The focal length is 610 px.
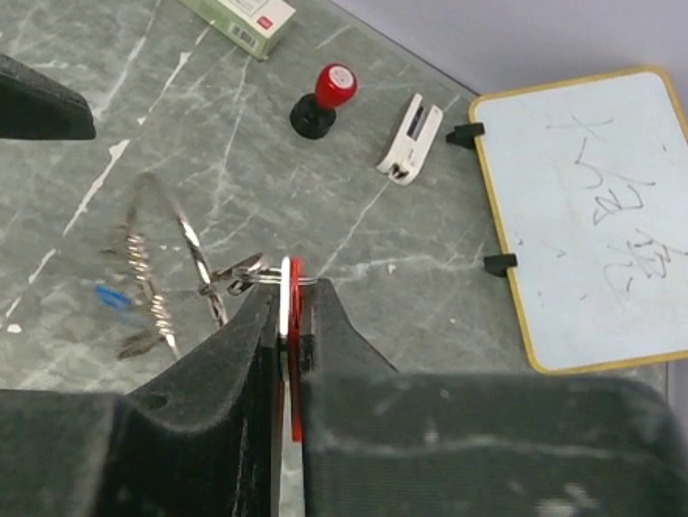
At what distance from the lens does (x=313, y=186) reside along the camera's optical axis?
567 millimetres

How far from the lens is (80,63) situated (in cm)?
50.5

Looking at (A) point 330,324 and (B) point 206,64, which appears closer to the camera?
(A) point 330,324

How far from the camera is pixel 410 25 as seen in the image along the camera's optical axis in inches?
27.10

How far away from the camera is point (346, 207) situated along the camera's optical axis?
1.888ft

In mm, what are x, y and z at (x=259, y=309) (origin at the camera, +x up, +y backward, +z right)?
(-10, -117, -16)

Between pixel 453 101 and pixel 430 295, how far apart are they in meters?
0.246

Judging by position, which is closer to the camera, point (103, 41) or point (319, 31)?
point (103, 41)

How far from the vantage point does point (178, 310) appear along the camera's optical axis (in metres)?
0.471

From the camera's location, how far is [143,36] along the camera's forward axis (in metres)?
0.542

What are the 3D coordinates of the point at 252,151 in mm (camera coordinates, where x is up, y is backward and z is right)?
(97, -551, -83)

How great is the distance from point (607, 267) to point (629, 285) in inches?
1.00

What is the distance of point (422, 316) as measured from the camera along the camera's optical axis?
1.870 ft

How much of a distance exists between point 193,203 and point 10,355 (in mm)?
179

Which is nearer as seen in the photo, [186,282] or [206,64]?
[186,282]

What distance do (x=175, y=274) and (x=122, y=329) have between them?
58 mm

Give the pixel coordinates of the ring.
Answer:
(179, 267)

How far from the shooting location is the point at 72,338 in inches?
16.92
